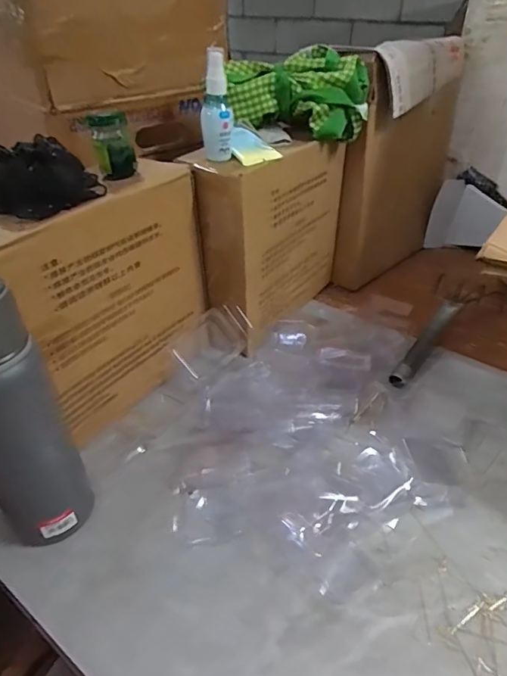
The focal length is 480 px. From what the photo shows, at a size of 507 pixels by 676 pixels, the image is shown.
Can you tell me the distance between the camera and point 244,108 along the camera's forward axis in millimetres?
679

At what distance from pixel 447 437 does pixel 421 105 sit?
0.562 metres

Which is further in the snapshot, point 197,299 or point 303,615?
point 197,299

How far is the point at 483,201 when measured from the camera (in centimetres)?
97.6

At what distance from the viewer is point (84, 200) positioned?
1.662 feet

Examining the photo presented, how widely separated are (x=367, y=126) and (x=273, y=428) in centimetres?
48.0

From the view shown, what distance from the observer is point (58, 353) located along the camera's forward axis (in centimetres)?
51.5

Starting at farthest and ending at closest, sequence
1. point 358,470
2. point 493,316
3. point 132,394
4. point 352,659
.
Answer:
point 493,316
point 132,394
point 358,470
point 352,659

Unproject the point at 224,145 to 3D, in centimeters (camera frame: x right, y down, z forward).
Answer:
(-3.6, -24.0, 59.8)

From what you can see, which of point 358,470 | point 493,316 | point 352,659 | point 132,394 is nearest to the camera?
point 352,659

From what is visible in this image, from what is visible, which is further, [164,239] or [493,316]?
[493,316]

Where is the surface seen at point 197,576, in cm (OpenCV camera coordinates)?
(-5.3, 22.8, 45.5)

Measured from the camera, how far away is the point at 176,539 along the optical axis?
1.600 feet

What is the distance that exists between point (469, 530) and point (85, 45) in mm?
761

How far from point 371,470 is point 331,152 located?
0.479 meters

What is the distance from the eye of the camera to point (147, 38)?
0.708m

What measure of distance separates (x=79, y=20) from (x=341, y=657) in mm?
786

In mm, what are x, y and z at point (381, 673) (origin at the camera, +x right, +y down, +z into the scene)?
(106, 276, 387)

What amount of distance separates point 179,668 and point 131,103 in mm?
684

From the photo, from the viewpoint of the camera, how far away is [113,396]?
0.613 metres

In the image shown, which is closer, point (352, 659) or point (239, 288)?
point (352, 659)

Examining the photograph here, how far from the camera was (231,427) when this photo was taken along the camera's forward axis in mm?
605

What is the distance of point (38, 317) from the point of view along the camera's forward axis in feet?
1.566
